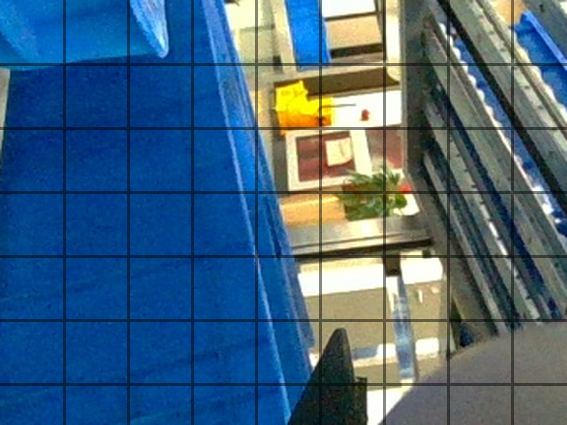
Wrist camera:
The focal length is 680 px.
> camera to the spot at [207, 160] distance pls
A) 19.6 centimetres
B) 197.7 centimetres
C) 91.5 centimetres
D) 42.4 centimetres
D
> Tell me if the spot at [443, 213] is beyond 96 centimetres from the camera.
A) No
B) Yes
B
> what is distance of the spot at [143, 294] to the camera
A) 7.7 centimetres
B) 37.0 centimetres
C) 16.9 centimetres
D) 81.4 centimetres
B
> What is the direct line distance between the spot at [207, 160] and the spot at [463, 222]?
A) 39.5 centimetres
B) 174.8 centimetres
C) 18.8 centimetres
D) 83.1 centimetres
D
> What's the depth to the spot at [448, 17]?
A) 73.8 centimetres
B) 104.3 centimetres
B
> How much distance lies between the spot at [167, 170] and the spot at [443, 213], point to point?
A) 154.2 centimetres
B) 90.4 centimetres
B
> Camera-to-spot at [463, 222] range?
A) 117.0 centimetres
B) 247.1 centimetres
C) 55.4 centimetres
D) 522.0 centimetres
A
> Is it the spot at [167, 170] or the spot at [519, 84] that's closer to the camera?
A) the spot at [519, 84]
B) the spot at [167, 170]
B
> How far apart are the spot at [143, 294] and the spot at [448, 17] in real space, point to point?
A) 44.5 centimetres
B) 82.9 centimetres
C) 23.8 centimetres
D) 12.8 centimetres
B
